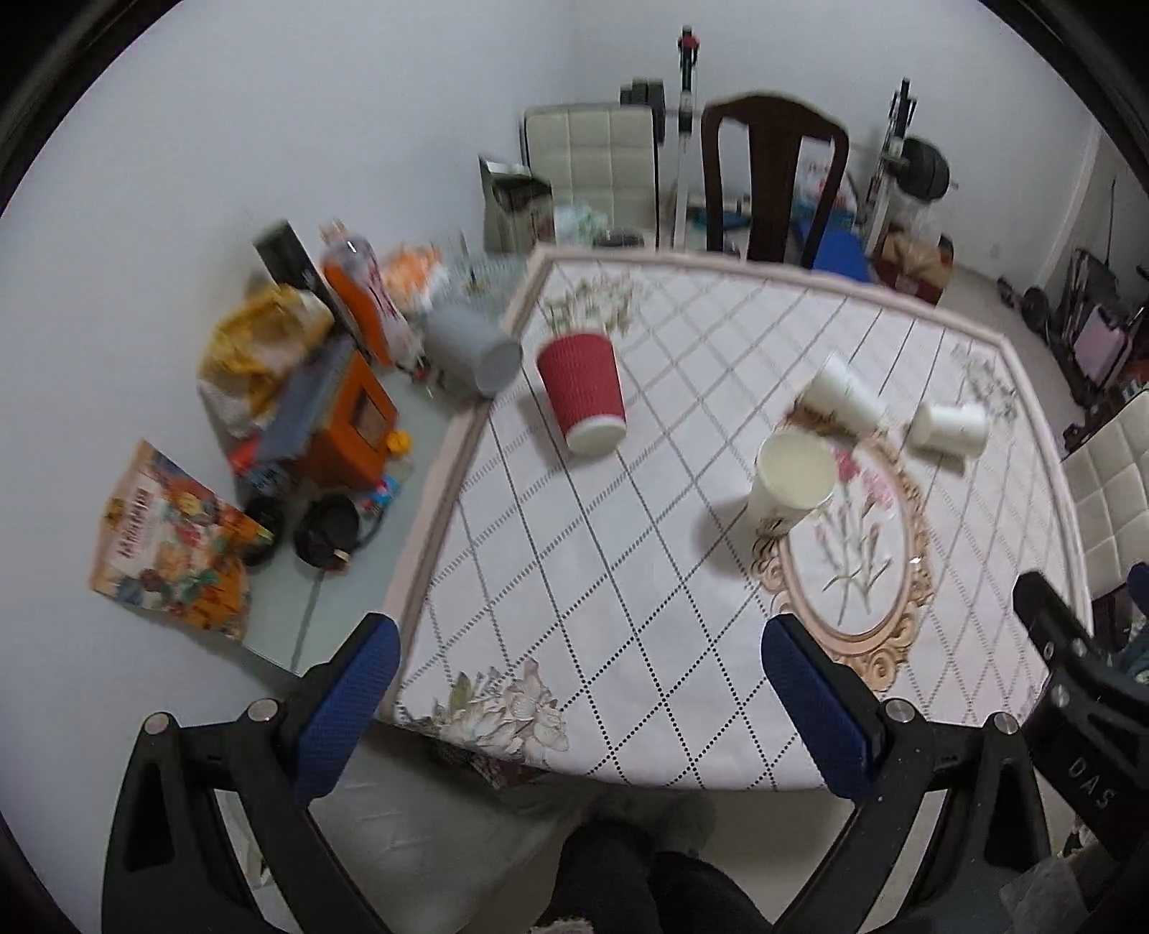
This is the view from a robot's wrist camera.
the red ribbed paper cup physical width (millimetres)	70
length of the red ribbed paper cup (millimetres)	127
